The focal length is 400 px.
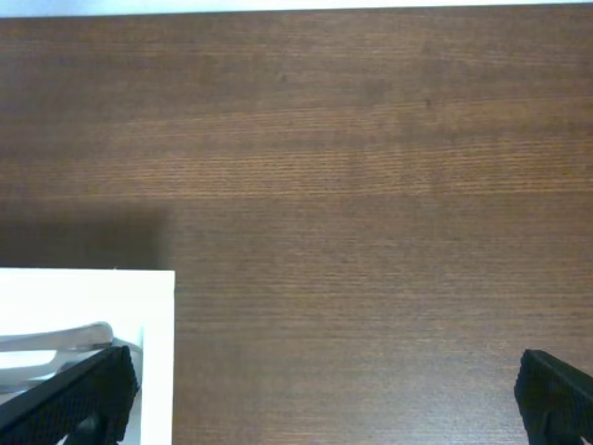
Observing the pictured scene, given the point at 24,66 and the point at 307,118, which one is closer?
the point at 307,118

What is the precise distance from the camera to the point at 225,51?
0.319 m

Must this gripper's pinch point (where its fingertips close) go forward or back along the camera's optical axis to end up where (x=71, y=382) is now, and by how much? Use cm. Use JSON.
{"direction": "back", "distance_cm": 1.9}

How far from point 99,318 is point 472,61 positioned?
0.343 meters

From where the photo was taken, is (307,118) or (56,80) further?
(56,80)

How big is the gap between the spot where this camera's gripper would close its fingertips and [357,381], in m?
0.207

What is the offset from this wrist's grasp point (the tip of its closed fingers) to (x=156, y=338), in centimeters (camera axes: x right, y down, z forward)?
(-9.0, 3.5, 15.3)

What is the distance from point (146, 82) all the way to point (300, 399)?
268mm

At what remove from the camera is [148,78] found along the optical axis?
0.322 m

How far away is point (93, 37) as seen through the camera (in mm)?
330

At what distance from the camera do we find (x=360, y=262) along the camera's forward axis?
0.957ft

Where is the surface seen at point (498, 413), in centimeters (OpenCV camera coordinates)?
(14.2, 13.4, 27.1)

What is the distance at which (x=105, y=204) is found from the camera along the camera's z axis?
0.313 metres

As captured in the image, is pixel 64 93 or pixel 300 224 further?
pixel 64 93

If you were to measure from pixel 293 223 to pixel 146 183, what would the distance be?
117 millimetres

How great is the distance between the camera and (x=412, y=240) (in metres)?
0.290

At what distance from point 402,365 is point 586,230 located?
0.168 metres

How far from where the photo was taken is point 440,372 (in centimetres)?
27.8

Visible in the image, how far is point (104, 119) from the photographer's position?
12.67 inches

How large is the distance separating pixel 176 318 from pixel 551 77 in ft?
1.107

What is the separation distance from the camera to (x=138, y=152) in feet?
1.036

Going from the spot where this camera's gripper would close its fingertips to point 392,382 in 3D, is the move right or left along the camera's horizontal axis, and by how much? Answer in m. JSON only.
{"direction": "right", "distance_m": 0.062}

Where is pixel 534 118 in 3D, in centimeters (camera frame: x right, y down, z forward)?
(18.1, -8.0, 29.2)

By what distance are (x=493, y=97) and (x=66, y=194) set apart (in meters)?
0.336

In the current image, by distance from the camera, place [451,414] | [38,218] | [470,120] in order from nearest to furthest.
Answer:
[451,414], [470,120], [38,218]

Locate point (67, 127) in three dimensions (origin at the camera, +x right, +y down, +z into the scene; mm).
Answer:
(-179, -74, 324)

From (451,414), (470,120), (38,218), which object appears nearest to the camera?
(451,414)
